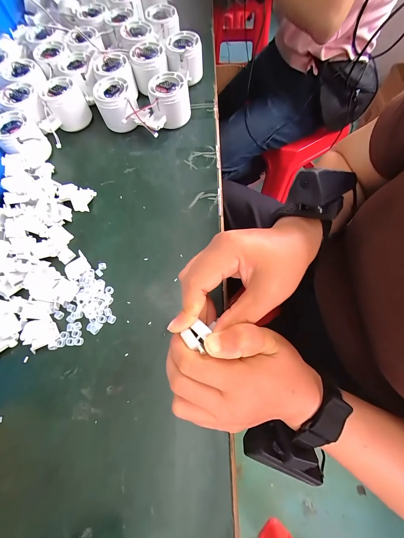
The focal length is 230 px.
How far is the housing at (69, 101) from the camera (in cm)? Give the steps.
Opposite edges: (53, 78), (79, 131)
Real size ≈ 9.2 cm
Apparent size = √((79 - 53)² + (131 - 78)²) = 59 px
Depth = focal length · real size / apparent size = 230 · 9.2 / 59 = 35.9 cm
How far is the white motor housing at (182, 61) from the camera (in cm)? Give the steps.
Opposite edges: (185, 30), (189, 86)
Real size ≈ 9.4 cm
Apparent size = √((189 - 185)² + (86 - 30)²) = 56 px
Depth = focal length · real size / apparent size = 230 · 9.4 / 56 = 38.6 cm
